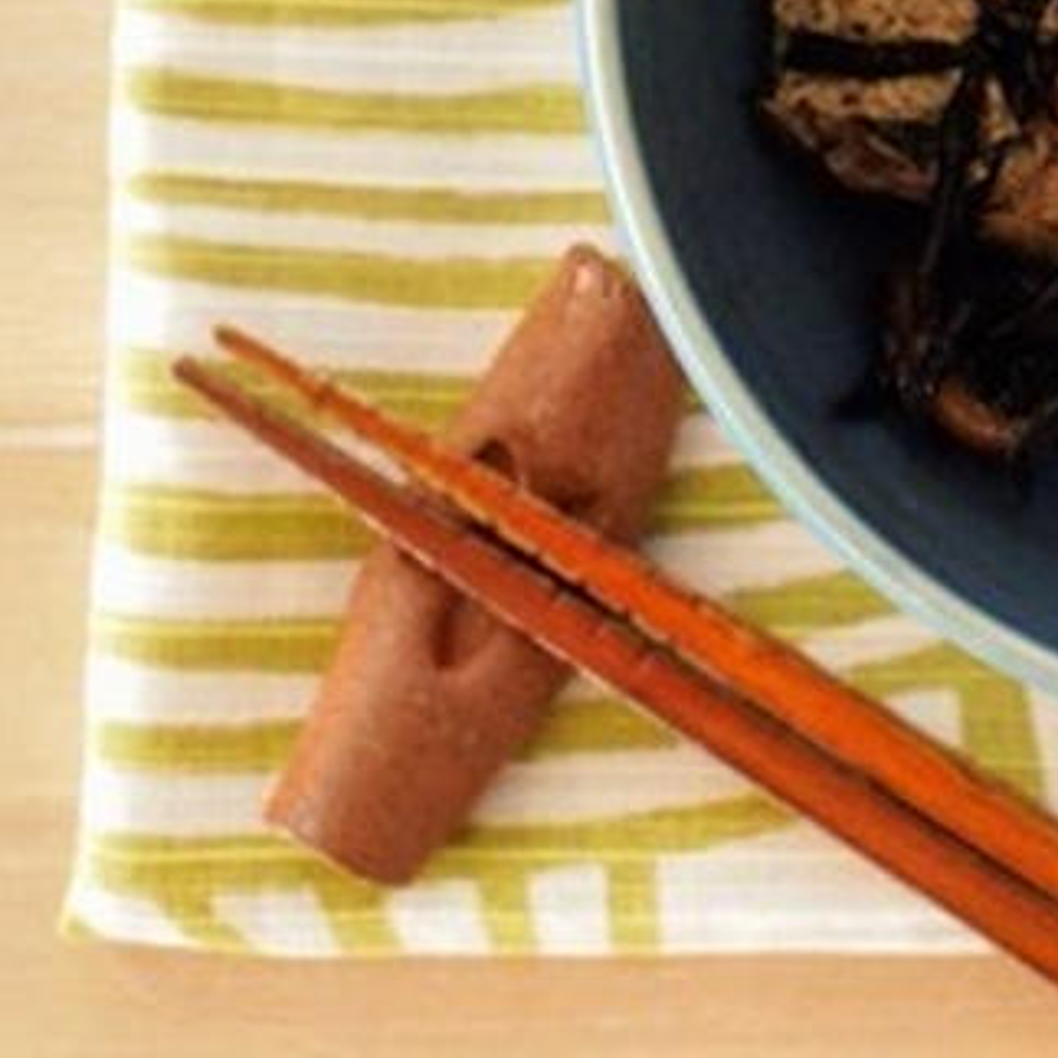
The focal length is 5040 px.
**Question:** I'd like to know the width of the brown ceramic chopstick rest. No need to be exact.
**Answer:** 2 cm

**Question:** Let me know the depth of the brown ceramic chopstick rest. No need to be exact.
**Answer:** 44 cm

